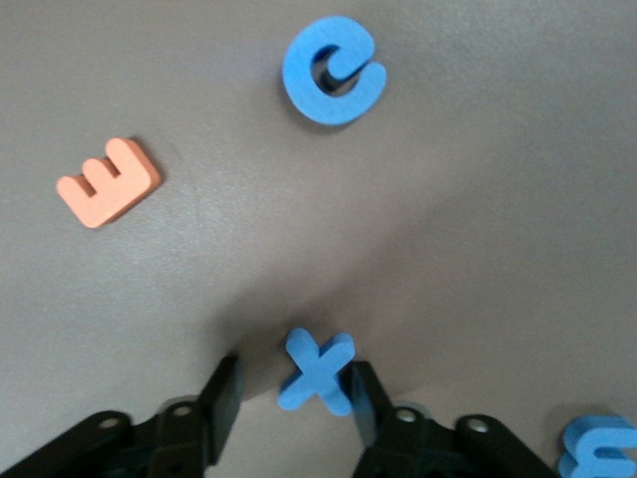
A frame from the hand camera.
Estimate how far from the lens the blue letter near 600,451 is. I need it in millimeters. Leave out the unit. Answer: 153
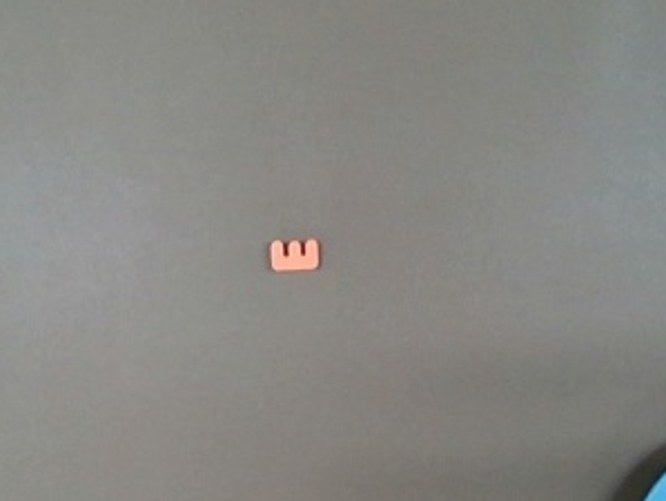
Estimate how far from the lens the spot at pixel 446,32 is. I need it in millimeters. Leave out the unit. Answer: 614
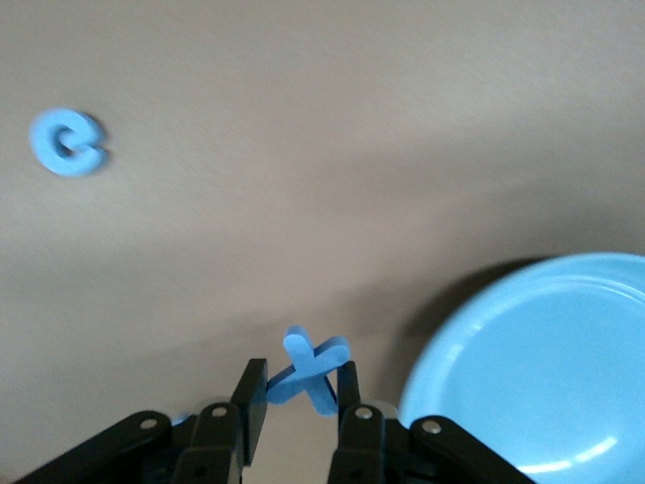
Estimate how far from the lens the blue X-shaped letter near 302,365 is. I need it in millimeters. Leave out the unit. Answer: 149
